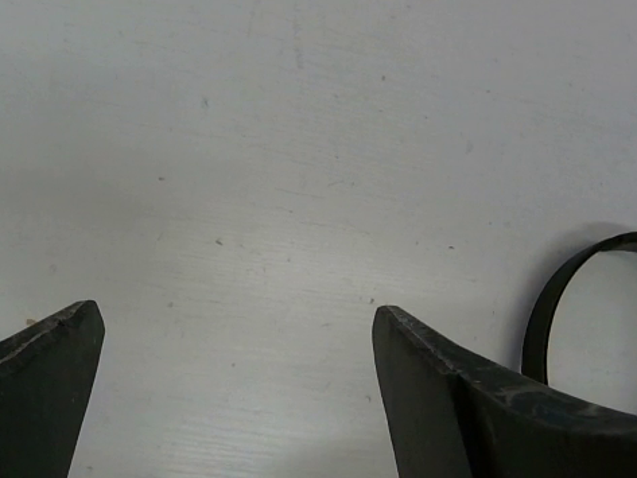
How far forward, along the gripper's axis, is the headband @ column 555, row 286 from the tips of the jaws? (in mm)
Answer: 107
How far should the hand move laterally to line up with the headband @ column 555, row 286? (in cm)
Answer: right: 19
